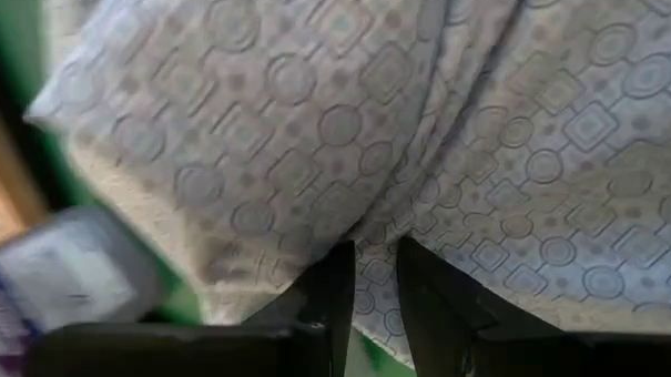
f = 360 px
<question>What depth would a depth sensor at the camera report for pixel [48, 146]?</question>
<answer>253 millimeters.</answer>
<question>Pixel [17, 129] and pixel [48, 146]: distance?</question>
<answer>25 millimeters.</answer>
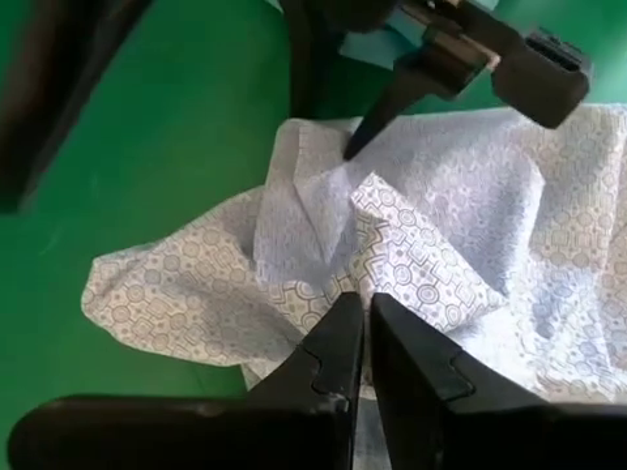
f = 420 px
<question>What depth would a depth sensor at the camera report for pixel [546, 69]?</question>
<answer>159 millimeters.</answer>
<question>Pixel [52, 277] and pixel [429, 402]: distance?</question>
<answer>213 millimeters.</answer>
